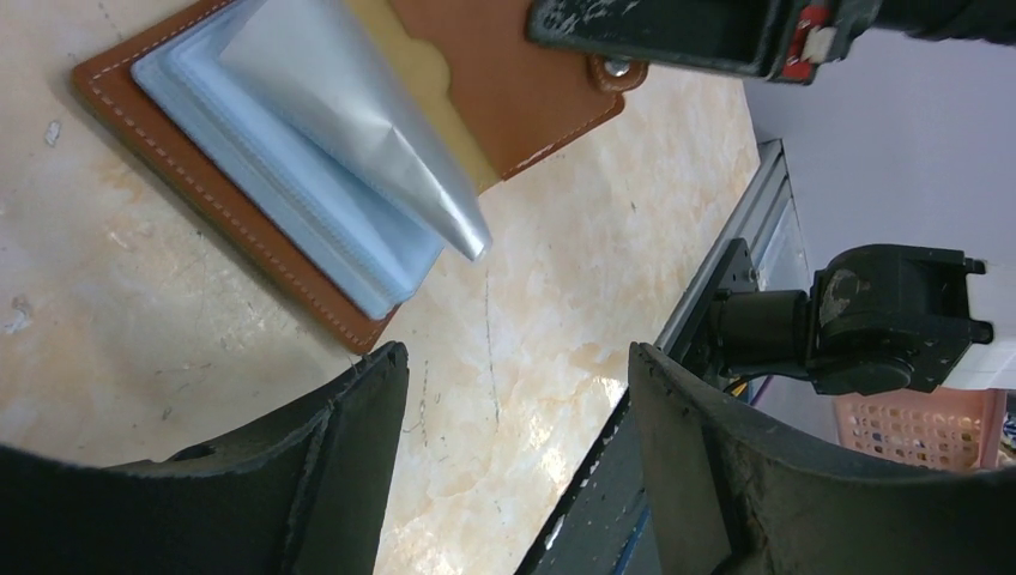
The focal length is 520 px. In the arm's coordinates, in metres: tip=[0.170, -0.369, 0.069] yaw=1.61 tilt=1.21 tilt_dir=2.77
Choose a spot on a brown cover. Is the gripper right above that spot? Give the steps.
Brown cover: at (118, 102)
Going straight down, the gripper lands at: (398, 357)
Error right in the image ≈ -0.092 m
Error up in the image ≈ 0.059 m
Image right, in the arm's axes = (cos(yaw), sin(yaw)) = (cos(1.61), sin(1.61)) = (-0.039, 0.999)
Image up, in the arm's axes = (-sin(yaw), cos(yaw)) = (-0.999, -0.039)
Move = error right × image right + error up × image up = -0.092 × (-0.039, 0.999) + 0.059 × (-0.999, -0.039) = (-0.055, -0.094) m
Target = tip + move = (0.170, -0.369) + (-0.055, -0.094) = (0.115, -0.463) m
Length of the move = √((-0.055)² + (-0.094)²) = 0.109 m
Lined up (within 0.02 m)? 0.109 ≥ 0.02, so no
